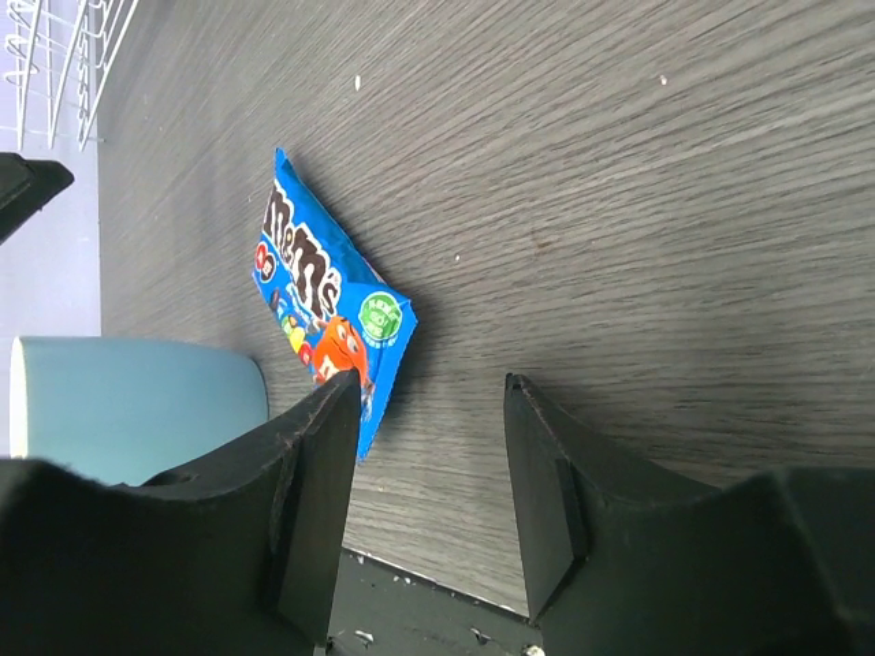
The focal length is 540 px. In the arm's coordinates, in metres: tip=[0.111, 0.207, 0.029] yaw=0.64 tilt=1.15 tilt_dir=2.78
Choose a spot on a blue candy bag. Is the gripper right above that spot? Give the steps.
Blue candy bag: pixel (345, 321)
Spot straight below the gripper: (483, 387)
Offset right in the picture: about -0.050 m
Offset up in the picture: about 0.020 m
Picture right, in the arm's axes = (cos(yaw), sin(yaw)) = (cos(0.64), sin(0.64)) = (0.802, 0.597)
Picture up, in the arm's axes = (-sin(yaw), cos(yaw)) = (-0.597, 0.802)
Move = offset right * picture right + offset up * picture up = -0.050 * (0.802, 0.597) + 0.020 * (-0.597, 0.802) = (-0.052, -0.014) m
New position = tip + move = (0.111, 0.207) + (-0.052, -0.014) = (0.059, 0.193) m
Length of the move = sqrt((-0.052)^2 + (-0.014)^2) = 0.054 m
Lined up (within 0.02 m)? 0.054 >= 0.02, so no
